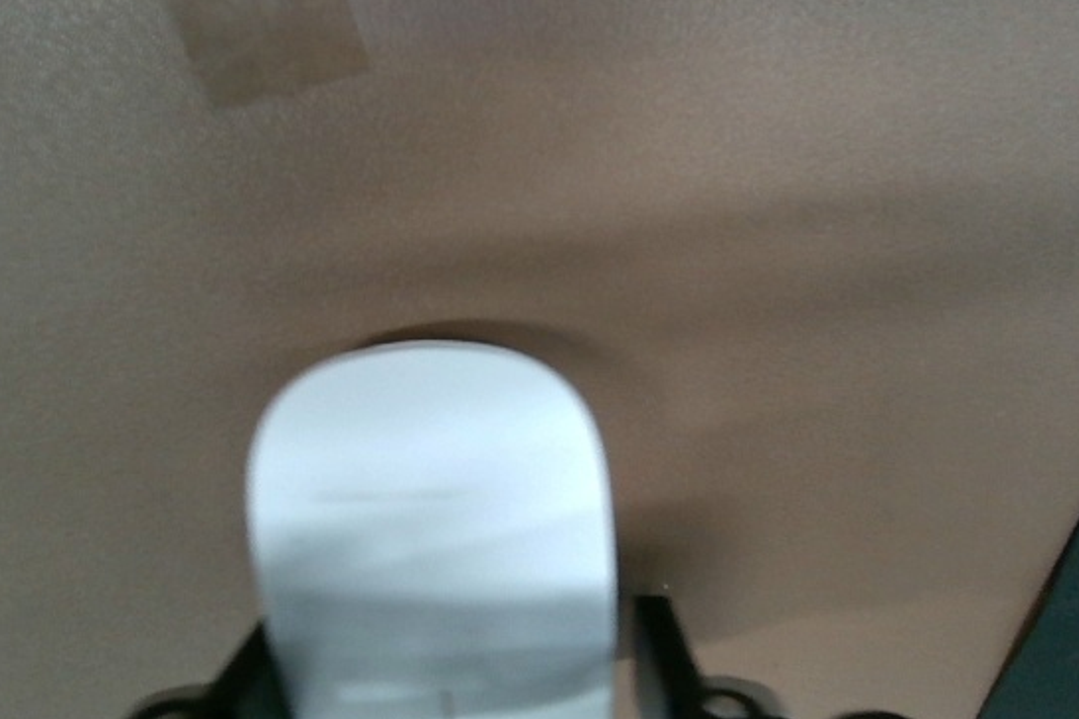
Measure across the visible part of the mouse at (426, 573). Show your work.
Physical size ≈ 6.0 cm
Opposite edges: (255, 573), (615, 573)
Apparent size = 615 - 255 = 360 px
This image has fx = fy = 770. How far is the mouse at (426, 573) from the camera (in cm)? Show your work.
Depth = focal length × physical size / apparent size = 770 × 6.0 / 360 = 12.8 cm
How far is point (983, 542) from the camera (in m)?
0.149
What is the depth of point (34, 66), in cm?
10.5
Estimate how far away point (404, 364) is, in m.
0.117
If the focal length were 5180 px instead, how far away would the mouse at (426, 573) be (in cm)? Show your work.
Depth = focal length × physical size / apparent size = 5180 × 6.0 / 360 = 86.3 cm
